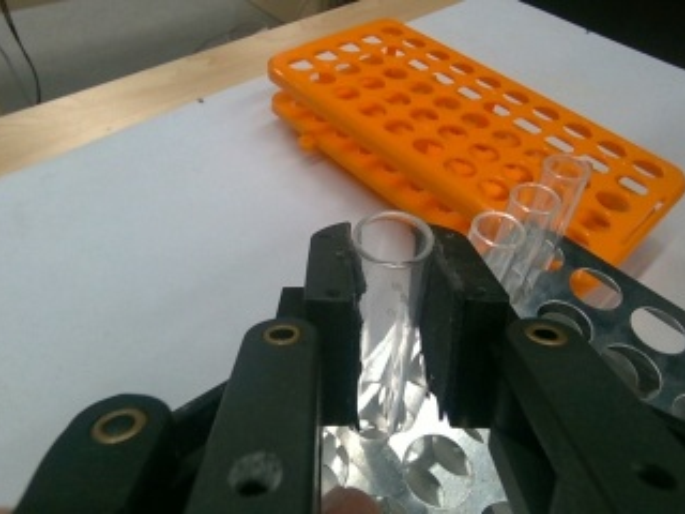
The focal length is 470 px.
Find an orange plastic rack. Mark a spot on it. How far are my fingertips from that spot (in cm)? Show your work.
Where the fingertips would meet: at (379, 265), depth ≈ 11.2 cm
Orange plastic rack: at (431, 125), depth ≈ 27.2 cm
Forward = object depth - fingertip depth = 27.2 - 11.2 = 16.0 cm
Right of the fingertips ≈ 4.5 cm
Down from the fingertips ≈ -7.9 cm
Distance = √(forward² + right² + down²) = √(16.0² + 4.5² + (-7.9)²) = 18.4 cm
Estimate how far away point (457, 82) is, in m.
0.31
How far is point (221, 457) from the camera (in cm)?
5.1
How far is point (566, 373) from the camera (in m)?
0.06
